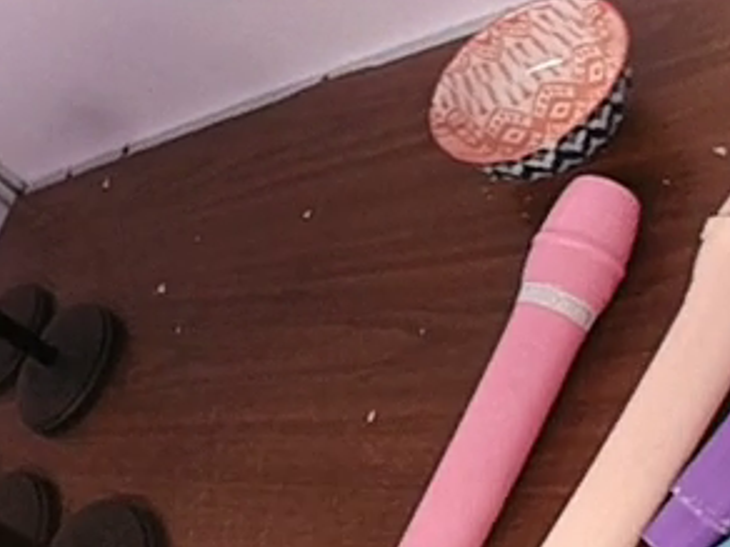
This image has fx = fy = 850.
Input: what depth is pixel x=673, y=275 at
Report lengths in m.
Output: 0.378m
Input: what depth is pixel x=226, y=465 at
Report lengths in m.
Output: 0.487m
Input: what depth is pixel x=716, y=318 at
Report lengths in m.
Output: 0.314m
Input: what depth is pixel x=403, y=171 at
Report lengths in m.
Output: 0.540m
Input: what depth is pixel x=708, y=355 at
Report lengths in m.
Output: 0.310m
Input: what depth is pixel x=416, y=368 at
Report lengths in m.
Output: 0.443m
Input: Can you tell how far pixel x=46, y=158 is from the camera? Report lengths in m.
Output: 0.911m
